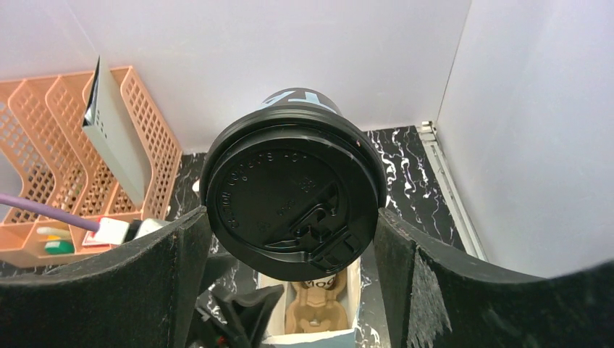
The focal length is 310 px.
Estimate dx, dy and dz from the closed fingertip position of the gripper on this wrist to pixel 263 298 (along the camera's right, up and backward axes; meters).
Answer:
(-0.037, -0.106, -0.170)

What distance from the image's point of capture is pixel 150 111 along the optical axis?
0.736 metres

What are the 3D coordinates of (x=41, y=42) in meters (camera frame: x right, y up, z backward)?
(-0.547, 0.277, -0.639)

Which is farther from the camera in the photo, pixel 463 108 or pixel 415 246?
pixel 463 108

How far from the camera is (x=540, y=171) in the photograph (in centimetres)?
46.8

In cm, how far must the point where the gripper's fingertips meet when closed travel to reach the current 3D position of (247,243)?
2.6

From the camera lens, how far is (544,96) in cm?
44.5

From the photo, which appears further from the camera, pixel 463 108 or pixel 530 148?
pixel 463 108

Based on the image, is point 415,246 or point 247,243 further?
point 247,243

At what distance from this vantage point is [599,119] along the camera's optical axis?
363mm

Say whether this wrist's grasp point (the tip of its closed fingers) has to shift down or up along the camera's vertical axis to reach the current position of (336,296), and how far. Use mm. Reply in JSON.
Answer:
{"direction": "down", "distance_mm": 199}

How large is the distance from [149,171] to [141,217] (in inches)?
4.38

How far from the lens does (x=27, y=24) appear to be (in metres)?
0.612

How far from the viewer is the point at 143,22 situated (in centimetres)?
62.3

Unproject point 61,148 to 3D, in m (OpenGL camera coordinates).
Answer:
(-0.667, 0.078, -0.843)

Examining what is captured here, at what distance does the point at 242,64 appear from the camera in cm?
70.6

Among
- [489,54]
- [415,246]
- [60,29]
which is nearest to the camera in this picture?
[415,246]

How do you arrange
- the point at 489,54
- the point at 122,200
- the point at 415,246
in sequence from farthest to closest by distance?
the point at 122,200 → the point at 489,54 → the point at 415,246

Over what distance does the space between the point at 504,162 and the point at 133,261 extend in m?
0.629

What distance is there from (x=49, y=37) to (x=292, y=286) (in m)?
0.700

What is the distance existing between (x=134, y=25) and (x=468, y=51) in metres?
0.687

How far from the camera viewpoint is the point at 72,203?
81.3 cm

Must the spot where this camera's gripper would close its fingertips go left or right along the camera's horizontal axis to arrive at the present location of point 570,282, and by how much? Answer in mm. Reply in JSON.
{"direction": "right", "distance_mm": 36}

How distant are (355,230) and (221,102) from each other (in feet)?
2.428

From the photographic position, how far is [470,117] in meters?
0.666

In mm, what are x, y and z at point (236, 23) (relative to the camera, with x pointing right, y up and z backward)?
(-145, 313, -636)

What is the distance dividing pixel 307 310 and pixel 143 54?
2.052 ft
